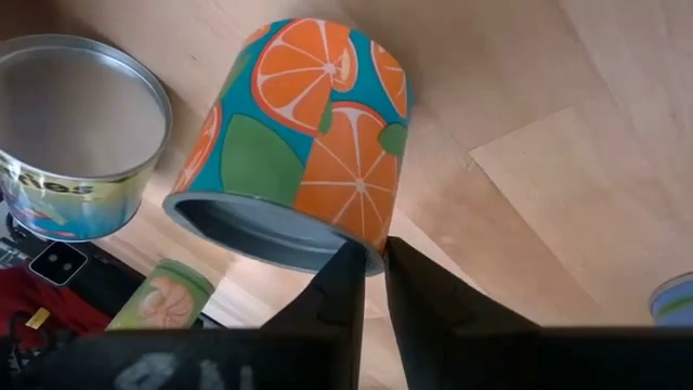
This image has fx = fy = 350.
- Depth reading at the spot at pixel [41, 90]? Measure in centimeters.
- About 13.8 centimetres.
- I'd like the distance from the camera to the spot at pixel [267, 16]. Measure in centimeters.
- About 12.2 centimetres.
- So how far away from us is the spot at pixel [452, 289] in this picture? Measure in centimeters.
- About 7.0 centimetres.
- Depth of the spot at pixel [522, 86] from the viewer? Measure in centimeters.
- About 10.6 centimetres.
- Which has the larger depth value, the spot at pixel [55, 20] or the spot at pixel [513, 54]?
- The spot at pixel [55, 20].
- The spot at pixel [480, 202] — depth? Measure in centimeters.
- About 14.7 centimetres.
- I'm wondering how far the spot at pixel [41, 90] is from the spot at pixel [452, 289]. Measure in centimeters.
- About 16.8 centimetres.
